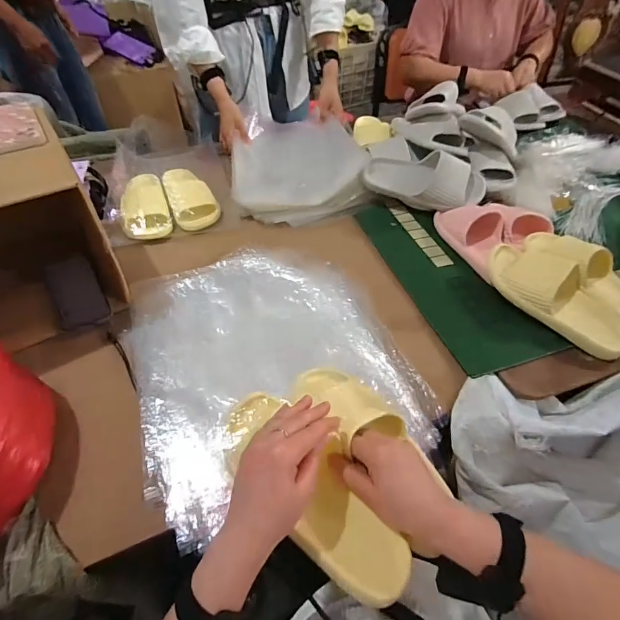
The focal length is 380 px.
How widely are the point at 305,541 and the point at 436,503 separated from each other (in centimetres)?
13.4

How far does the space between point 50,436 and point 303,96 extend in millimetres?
1161

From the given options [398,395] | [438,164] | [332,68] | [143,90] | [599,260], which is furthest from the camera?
[143,90]

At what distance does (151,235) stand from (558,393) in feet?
2.651

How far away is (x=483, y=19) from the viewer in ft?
4.313

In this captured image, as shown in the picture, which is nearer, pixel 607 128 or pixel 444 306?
pixel 444 306

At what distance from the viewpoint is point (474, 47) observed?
1.356 meters

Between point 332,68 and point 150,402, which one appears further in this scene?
point 332,68

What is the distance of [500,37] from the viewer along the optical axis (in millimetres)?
1350

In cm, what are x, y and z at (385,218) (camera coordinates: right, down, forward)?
(17.4, -21.1, 86.6)

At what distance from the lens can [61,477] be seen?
48.5cm

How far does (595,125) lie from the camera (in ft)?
4.484

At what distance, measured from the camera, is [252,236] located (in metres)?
0.820

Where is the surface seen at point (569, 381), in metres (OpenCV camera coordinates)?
(0.417, 0.115, 0.605)

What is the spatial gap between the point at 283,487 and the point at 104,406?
1.401 ft

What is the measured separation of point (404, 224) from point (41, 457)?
78.1 centimetres

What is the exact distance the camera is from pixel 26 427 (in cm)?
47.8

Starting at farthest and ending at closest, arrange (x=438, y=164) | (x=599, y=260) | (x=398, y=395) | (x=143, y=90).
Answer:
1. (x=143, y=90)
2. (x=438, y=164)
3. (x=599, y=260)
4. (x=398, y=395)

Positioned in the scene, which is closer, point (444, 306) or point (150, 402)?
point (150, 402)

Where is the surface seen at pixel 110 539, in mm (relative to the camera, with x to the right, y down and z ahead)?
(-300, 345, 564)

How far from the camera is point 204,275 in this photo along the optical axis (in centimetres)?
71.1

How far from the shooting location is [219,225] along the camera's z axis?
2.743 ft

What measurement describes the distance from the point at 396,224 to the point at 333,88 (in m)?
0.486
